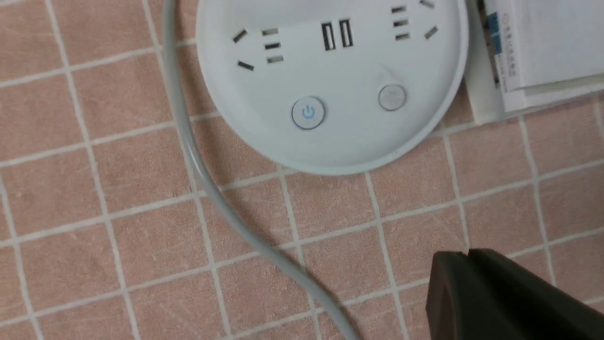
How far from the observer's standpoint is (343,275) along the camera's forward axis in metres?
0.251

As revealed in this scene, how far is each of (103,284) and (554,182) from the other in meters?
0.273

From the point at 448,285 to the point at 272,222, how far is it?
0.158 meters

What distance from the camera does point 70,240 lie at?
23.8 cm

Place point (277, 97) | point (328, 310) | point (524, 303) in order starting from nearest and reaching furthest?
point (524, 303), point (277, 97), point (328, 310)

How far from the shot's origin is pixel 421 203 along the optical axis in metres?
0.256

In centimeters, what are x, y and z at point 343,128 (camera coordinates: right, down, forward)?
(2.1, -2.4, 22.2)

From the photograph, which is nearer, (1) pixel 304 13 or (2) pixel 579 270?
(1) pixel 304 13

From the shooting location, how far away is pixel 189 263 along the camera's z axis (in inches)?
9.57

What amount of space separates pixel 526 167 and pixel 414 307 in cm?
10.9

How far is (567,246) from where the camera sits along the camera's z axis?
26.3 centimetres

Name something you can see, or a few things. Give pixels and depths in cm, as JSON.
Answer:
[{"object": "plain button", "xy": [392, 97], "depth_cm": 22.5}, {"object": "blue power sign", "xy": [307, 113], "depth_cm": 21.9}]

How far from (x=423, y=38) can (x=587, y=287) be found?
0.184 metres

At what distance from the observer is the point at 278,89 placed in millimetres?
219

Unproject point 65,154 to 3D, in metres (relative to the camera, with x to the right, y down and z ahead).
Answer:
(-0.132, -0.012, 0.238)

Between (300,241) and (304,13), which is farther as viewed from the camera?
(300,241)

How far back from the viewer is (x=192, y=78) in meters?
0.246

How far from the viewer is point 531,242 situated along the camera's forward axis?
0.261 meters
